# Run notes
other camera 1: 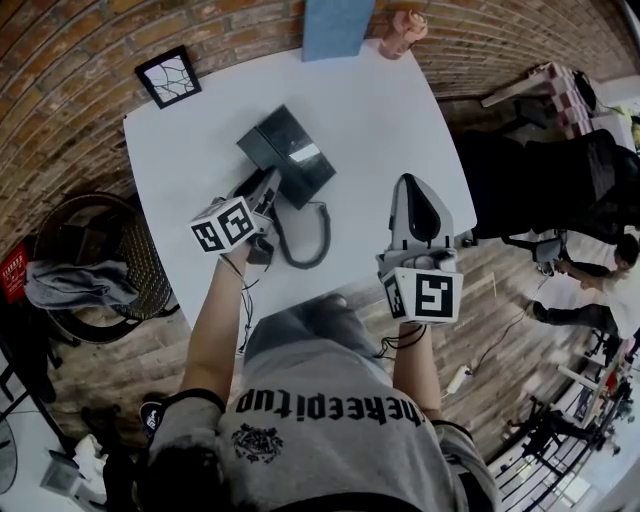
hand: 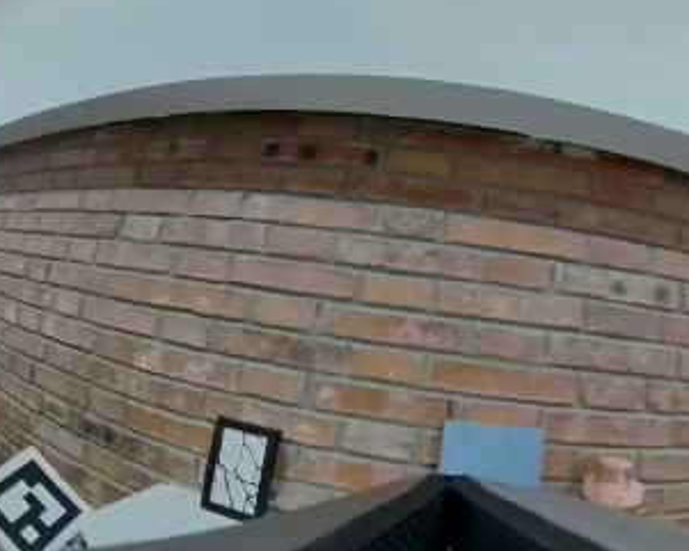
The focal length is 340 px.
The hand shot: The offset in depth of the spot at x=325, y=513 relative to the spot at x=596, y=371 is -34 cm.
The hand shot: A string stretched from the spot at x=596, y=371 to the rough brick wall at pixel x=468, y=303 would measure 23 cm.
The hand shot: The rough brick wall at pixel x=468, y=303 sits 50 cm from the camera.
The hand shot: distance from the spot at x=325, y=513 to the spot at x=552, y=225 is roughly 55 cm
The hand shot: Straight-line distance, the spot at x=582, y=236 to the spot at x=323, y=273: 43 cm.
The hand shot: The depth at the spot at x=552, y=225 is 49 cm.
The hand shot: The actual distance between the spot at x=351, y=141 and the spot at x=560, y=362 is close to 52 cm.
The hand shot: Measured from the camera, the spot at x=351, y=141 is 62 cm away.
